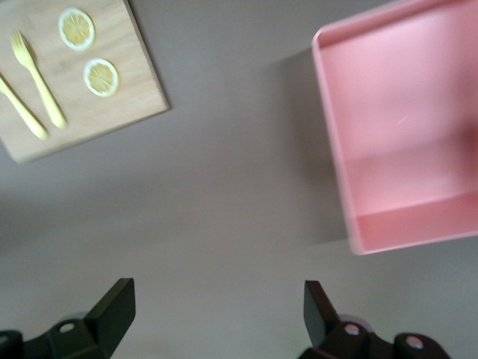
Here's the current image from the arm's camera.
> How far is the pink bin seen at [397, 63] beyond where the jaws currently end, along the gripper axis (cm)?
29.1
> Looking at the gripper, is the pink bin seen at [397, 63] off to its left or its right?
right
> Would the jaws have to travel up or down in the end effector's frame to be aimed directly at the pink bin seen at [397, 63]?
up
